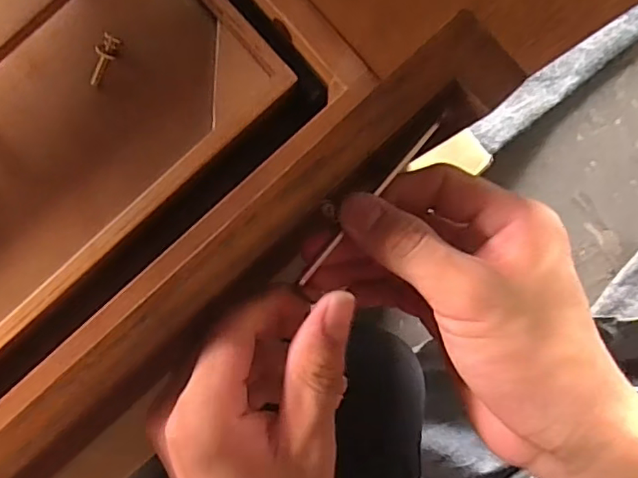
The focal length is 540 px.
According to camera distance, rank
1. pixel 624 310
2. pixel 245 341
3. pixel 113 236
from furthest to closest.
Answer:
1. pixel 624 310
2. pixel 113 236
3. pixel 245 341

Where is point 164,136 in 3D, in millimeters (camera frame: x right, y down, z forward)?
(-101, -66, 347)

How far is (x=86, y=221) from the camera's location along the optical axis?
34.7cm

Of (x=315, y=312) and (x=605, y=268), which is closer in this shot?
(x=315, y=312)

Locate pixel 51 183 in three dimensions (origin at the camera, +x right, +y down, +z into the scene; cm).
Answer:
(-17.7, -3.7, 34.3)

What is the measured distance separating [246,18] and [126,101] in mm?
92

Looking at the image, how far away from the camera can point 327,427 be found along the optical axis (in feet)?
0.734

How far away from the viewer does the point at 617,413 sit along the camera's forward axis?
21.2 cm

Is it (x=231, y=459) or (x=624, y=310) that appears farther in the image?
(x=624, y=310)

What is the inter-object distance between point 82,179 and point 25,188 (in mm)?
38

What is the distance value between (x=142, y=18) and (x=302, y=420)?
269mm

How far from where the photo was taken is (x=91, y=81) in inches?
13.27

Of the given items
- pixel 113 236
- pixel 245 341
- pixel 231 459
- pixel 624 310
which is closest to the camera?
pixel 231 459

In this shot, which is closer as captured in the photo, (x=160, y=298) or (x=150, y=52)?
(x=160, y=298)

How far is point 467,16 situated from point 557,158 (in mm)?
618

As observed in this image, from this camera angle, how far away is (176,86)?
1.120ft

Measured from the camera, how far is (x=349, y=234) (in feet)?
0.827

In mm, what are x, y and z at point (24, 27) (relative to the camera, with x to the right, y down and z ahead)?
(-175, -125, 312)

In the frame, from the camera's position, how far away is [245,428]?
0.210 meters

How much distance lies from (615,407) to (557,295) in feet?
0.149

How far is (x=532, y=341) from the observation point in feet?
0.710

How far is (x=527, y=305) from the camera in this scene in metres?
0.221

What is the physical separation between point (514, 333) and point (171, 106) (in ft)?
0.797
